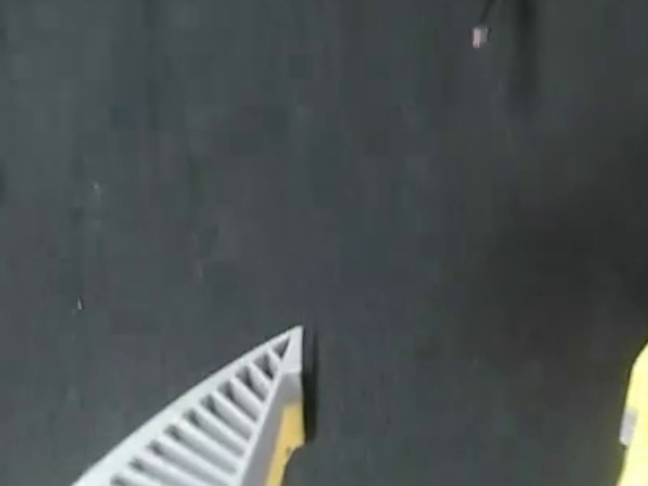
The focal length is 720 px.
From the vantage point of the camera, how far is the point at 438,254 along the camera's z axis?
0.210 meters

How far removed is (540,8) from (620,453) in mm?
130

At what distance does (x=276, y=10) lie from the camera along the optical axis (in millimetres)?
227

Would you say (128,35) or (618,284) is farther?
(128,35)

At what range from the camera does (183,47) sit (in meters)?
0.229

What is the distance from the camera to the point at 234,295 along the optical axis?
218mm

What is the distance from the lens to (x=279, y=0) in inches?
8.93

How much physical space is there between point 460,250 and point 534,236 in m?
0.021

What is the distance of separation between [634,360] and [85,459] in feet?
0.530

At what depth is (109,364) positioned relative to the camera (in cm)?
22.2

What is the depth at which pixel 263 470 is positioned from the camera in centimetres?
10.0

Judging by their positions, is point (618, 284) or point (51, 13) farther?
point (51, 13)

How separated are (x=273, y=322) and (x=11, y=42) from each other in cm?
12.6

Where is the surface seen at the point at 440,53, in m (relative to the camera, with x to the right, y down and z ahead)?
(0.035, -0.057, 0.217)

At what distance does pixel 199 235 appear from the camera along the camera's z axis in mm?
222

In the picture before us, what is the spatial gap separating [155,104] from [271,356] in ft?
0.451

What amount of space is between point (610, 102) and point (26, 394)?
0.641 ft

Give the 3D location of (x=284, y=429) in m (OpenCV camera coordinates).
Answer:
(-0.006, 0.028, 0.109)

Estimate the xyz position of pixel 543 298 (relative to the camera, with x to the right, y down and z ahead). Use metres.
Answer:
(0.062, 0.016, 0.205)

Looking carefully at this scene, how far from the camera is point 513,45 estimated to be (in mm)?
215
